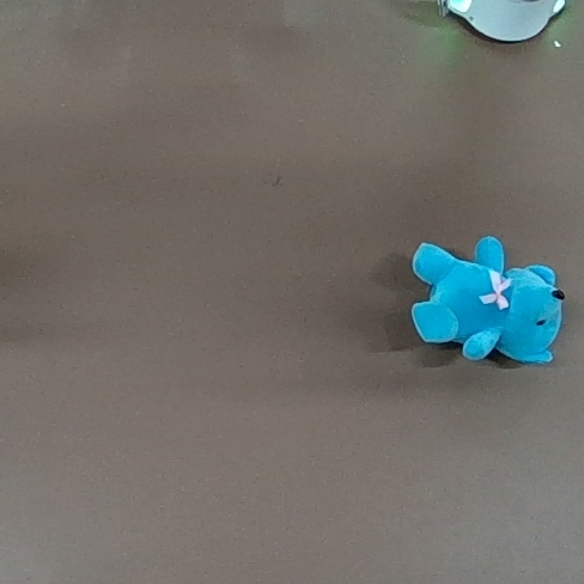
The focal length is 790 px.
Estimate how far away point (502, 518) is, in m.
1.018
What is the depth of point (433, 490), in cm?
103.2
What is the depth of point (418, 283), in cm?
113.5
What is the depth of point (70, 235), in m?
1.174
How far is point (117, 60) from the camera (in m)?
1.272
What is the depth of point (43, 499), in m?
1.039
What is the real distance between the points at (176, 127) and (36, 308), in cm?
35.7
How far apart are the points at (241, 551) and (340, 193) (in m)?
0.537
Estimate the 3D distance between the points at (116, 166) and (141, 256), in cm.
15.4
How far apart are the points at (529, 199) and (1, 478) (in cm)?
86.1
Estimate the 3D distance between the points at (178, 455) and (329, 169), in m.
0.486
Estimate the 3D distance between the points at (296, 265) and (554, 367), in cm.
37.8
